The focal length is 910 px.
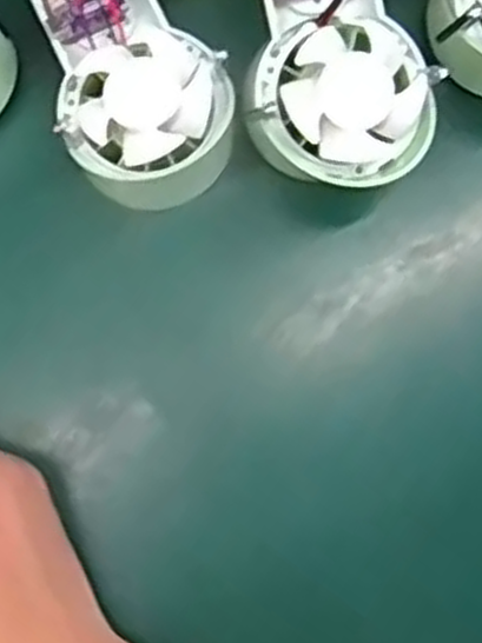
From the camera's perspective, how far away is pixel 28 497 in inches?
12.01

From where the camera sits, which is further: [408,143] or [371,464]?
[371,464]

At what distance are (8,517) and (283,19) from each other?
7.47 inches

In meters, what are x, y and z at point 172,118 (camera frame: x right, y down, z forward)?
(-0.024, -0.070, 0.309)

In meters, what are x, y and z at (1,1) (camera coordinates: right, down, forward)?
(-0.099, -0.132, 0.364)

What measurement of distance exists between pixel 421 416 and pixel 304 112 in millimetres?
299

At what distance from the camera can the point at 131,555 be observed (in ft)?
1.954

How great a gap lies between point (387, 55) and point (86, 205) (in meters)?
0.167

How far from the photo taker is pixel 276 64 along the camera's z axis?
0.310 m

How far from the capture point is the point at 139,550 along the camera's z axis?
1.956 ft

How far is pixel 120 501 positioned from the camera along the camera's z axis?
595mm

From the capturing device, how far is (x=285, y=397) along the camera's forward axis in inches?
22.47

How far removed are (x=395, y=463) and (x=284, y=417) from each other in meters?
0.072

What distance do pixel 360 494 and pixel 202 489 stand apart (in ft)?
0.327

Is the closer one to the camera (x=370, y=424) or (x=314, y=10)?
(x=314, y=10)

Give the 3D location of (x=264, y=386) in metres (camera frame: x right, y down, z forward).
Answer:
(0.014, 0.039, 0.576)

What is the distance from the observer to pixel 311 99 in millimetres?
301

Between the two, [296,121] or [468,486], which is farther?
[468,486]

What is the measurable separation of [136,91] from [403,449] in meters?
0.328

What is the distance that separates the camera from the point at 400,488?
565mm

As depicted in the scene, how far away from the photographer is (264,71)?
309 mm
